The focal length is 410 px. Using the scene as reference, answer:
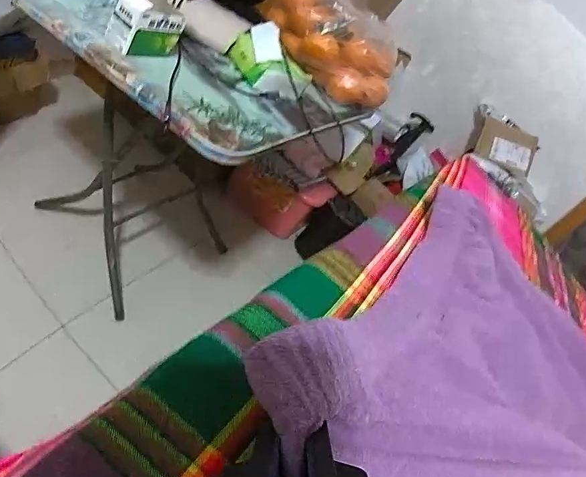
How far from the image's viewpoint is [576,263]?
1519 millimetres

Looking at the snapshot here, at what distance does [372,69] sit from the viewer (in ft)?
2.643

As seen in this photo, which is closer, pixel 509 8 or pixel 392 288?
pixel 392 288

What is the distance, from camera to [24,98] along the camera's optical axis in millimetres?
1081

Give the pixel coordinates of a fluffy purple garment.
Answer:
(467, 347)

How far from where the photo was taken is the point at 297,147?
129.4 centimetres

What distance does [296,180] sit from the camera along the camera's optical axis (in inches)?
48.89

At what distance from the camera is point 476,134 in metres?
1.286

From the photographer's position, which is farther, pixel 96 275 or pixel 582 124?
pixel 582 124

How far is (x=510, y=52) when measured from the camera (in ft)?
3.904

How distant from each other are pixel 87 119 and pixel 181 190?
1.530 feet

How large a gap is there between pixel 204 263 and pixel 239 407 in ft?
3.305

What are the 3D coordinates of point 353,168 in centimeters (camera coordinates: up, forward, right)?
(24.1, 136.8, 20.0)

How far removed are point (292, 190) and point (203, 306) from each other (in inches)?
17.59

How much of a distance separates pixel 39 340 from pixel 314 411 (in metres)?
0.845

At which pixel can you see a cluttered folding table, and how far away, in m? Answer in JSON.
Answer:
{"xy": [232, 126], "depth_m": 0.530}

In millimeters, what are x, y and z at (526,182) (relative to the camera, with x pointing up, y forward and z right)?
(217, 1183, 748)

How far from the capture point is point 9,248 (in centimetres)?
83.8
